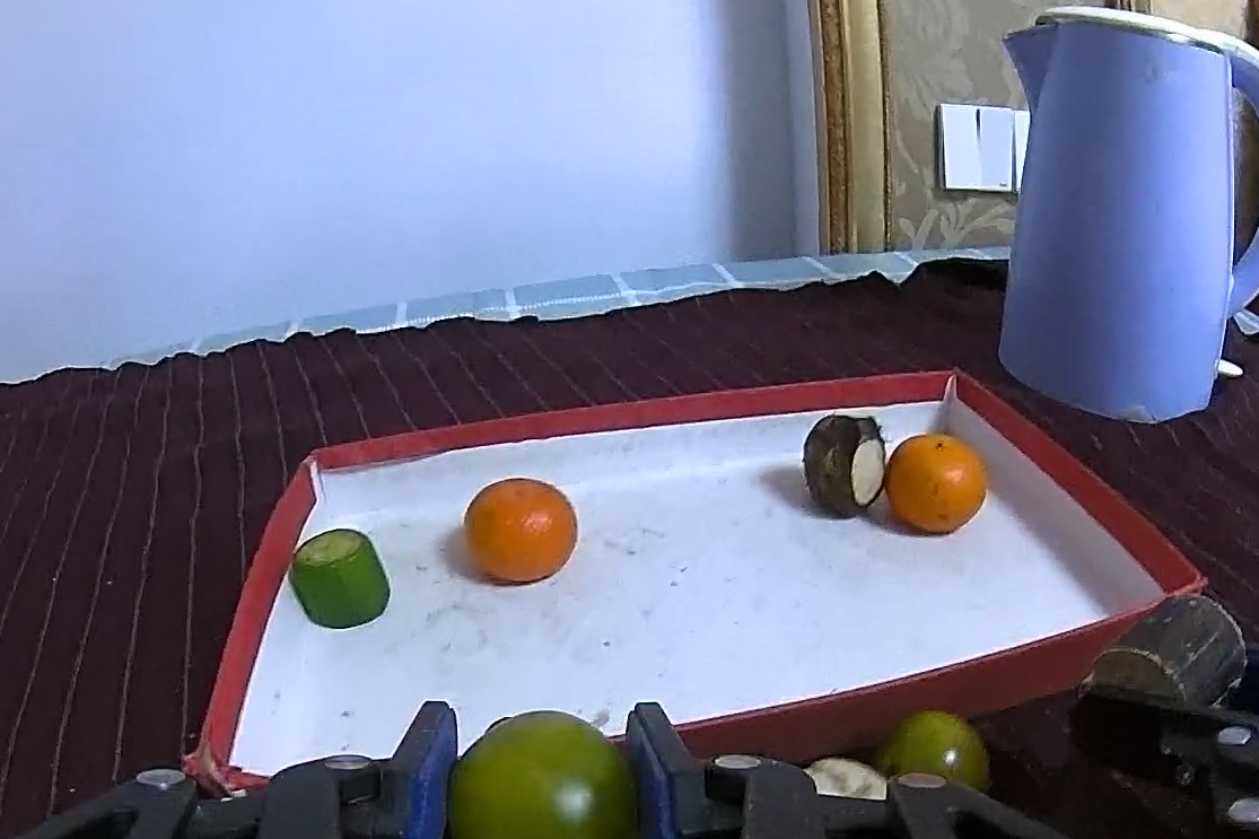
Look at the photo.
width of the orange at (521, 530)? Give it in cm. 4.2 cm
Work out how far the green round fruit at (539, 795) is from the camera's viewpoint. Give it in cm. 12.0 cm
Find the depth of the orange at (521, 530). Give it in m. 0.312 m
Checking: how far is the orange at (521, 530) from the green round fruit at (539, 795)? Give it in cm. 19.6 cm
